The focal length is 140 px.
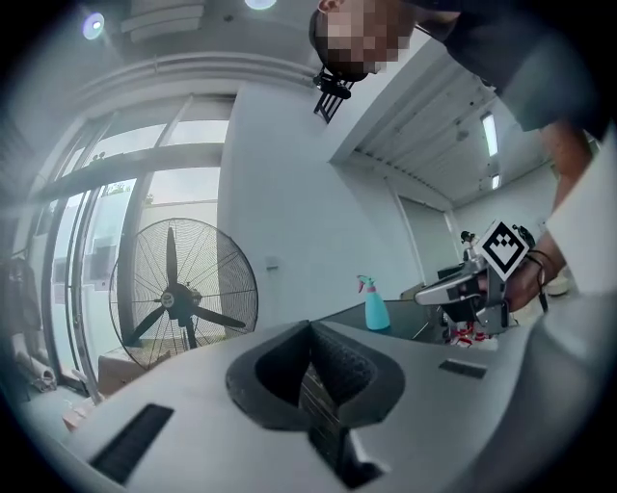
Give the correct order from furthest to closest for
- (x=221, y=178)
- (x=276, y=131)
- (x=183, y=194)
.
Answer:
(x=276, y=131)
(x=183, y=194)
(x=221, y=178)

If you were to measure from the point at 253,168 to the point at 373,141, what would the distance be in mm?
1655

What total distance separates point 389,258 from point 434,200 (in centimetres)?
327.2

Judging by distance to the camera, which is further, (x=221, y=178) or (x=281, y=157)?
(x=281, y=157)

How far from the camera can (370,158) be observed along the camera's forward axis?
193.6 centimetres

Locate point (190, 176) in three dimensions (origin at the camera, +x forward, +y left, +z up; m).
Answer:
(1.309, 1.325, 0.819)

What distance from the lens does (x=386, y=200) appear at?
6.373 ft

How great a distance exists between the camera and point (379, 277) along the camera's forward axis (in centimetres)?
143.4

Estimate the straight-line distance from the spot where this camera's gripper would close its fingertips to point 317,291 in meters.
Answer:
1.064

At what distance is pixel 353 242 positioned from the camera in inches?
56.01

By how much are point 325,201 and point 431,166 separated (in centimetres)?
265.2

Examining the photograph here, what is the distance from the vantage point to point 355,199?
5.360ft

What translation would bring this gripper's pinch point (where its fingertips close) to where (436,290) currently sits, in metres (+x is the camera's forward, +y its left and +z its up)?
(0.067, -0.193, -0.012)

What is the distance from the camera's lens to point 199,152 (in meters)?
1.341

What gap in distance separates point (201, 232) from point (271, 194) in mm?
716

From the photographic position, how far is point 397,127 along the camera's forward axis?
1394 millimetres

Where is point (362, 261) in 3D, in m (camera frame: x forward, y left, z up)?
(1.405, -0.569, -0.136)

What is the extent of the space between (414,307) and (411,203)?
296.0 centimetres

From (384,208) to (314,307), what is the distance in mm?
1635

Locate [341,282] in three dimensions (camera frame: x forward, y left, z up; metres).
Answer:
(1.238, -0.310, -0.305)

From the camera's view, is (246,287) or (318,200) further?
(318,200)

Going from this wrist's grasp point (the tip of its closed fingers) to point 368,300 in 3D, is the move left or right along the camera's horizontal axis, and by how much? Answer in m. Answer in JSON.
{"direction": "right", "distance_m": 0.218}

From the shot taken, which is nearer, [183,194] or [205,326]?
[205,326]

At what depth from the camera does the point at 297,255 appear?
1152 millimetres

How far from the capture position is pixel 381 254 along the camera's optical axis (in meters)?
1.547

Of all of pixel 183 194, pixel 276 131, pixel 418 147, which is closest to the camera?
pixel 183 194

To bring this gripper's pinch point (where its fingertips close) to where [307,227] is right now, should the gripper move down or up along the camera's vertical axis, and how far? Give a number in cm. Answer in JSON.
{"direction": "up", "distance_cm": 23.1}
